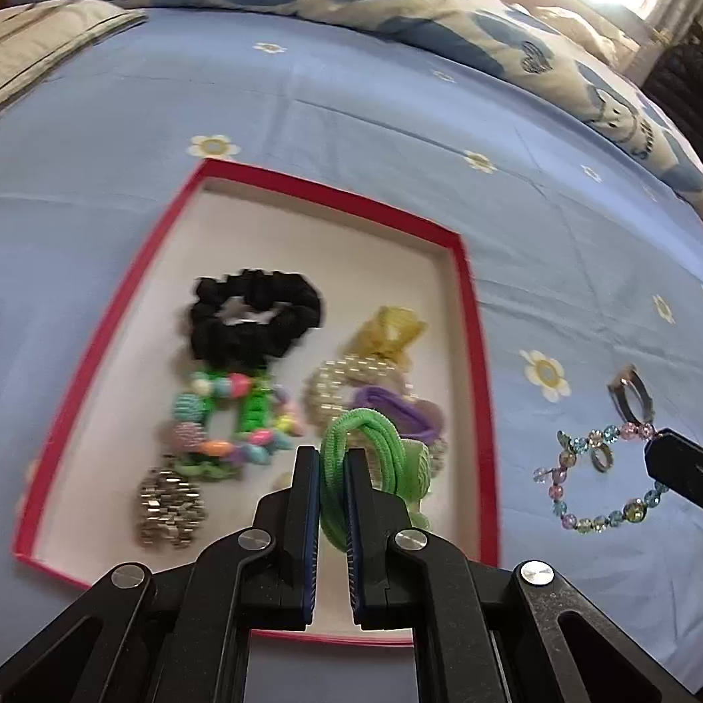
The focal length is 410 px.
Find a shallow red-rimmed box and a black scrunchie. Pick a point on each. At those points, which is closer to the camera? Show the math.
Shallow red-rimmed box: pixel (368, 255), depth ≈ 30.0 cm
Black scrunchie: pixel (223, 346), depth ≈ 19.5 cm
Depths: 19.5 < 30.0
Answer: black scrunchie
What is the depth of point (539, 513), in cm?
22.3
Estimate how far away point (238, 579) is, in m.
0.068
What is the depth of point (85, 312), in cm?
21.0
